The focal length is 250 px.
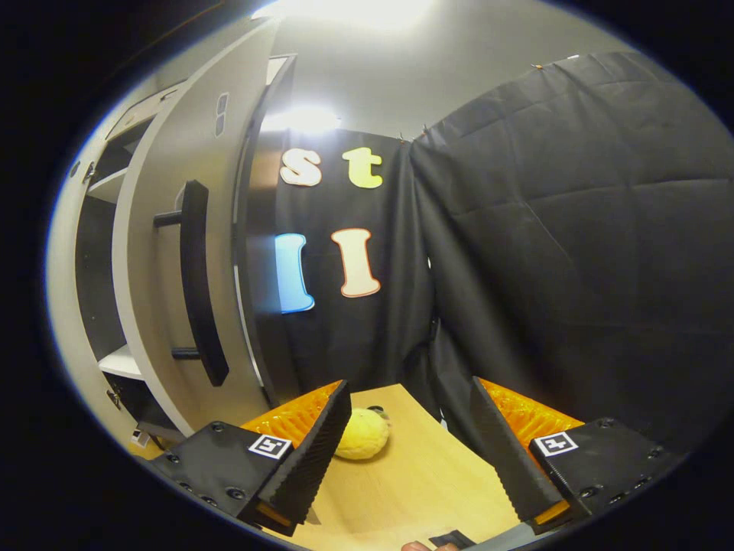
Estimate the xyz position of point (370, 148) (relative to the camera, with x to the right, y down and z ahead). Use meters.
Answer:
(-0.011, -0.742, 1.104)

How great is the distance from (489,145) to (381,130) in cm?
85.0

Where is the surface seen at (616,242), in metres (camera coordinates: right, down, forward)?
(0.543, -0.091, 0.316)

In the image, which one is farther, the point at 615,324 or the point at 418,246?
the point at 418,246

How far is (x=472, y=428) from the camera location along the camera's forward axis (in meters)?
0.75

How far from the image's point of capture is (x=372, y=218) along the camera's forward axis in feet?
3.39

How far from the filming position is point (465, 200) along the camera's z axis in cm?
80.2

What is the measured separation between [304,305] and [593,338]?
87.8 centimetres

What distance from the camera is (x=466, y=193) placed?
0.80 metres

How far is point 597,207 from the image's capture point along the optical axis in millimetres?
349

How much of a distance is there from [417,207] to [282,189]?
2.039ft

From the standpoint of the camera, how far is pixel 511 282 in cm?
64.0

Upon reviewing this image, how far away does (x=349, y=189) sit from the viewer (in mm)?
1014

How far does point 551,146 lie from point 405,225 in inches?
29.04

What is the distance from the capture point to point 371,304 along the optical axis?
0.99 meters

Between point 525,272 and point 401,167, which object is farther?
point 401,167

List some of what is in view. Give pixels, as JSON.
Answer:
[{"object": "table", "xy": [415, 490]}, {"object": "dark bar handle", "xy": [196, 282]}]

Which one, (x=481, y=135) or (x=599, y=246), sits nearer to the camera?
(x=599, y=246)
